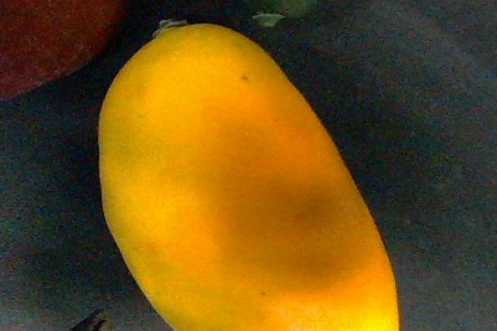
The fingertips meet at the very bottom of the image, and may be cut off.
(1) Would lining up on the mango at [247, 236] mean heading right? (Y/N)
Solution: N.
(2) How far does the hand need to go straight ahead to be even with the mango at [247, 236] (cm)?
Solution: Approximately 1.0 centimeters.
